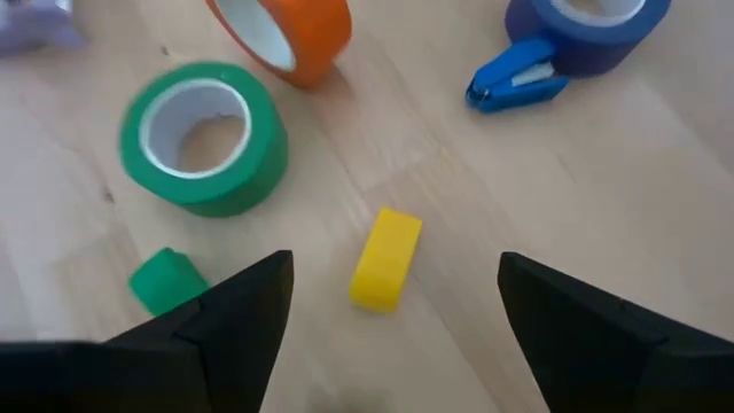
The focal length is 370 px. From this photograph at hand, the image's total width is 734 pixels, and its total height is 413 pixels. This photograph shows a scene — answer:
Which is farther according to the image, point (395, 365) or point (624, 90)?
point (624, 90)

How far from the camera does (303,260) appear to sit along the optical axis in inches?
6.07

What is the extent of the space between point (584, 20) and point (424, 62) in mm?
68

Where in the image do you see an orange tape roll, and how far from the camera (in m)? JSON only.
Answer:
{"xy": [287, 32], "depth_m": 0.134}

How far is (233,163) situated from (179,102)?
0.040m

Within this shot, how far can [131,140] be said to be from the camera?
0.143m

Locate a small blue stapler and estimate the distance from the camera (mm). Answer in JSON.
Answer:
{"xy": [509, 78], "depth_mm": 158}

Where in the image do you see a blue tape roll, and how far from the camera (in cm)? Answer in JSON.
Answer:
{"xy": [591, 29], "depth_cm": 15.3}

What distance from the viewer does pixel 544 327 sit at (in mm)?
84

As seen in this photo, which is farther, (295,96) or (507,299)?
(295,96)

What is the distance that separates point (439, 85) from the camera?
0.572ft

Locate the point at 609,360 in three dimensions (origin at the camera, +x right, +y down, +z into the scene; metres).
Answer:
(0.043, 0.027, 0.065)

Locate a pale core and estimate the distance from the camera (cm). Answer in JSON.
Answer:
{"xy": [204, 138], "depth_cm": 16.8}

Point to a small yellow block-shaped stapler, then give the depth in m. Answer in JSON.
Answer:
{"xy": [385, 259], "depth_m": 0.134}

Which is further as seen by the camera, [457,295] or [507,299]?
[457,295]

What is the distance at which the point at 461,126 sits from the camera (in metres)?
0.169

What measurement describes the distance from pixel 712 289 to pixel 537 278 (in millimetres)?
118

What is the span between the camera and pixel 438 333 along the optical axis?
0.146m

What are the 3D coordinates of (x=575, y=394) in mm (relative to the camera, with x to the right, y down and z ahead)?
(42, 38, 74)

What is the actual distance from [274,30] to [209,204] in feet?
0.243

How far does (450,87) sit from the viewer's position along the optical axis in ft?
0.571

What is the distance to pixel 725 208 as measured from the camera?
15.6cm
